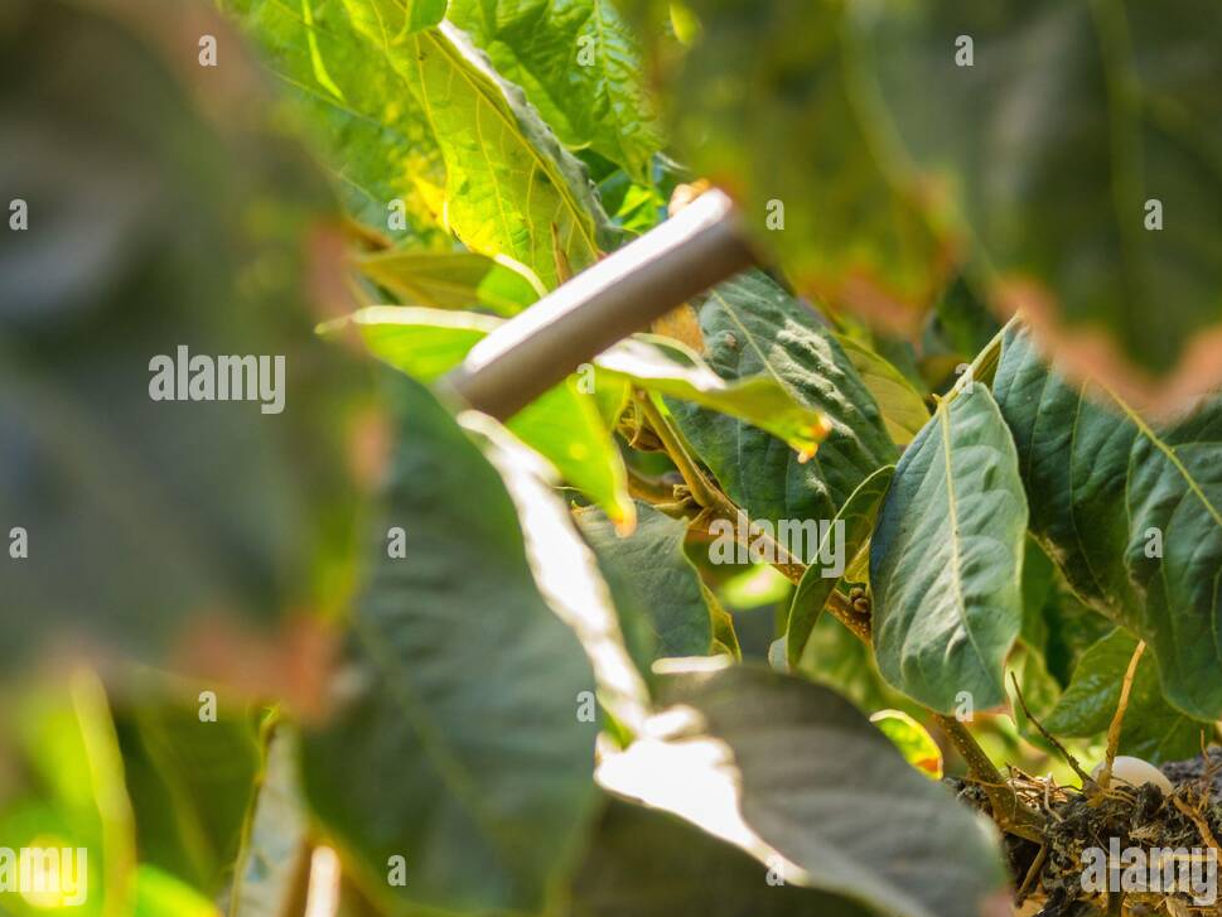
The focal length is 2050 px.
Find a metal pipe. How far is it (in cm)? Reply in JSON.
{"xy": [603, 307], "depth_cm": 43.8}
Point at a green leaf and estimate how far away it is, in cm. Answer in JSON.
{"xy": [455, 703], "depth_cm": 37.5}
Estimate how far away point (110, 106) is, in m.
0.303
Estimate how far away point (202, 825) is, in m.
0.463
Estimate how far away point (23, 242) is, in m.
0.296
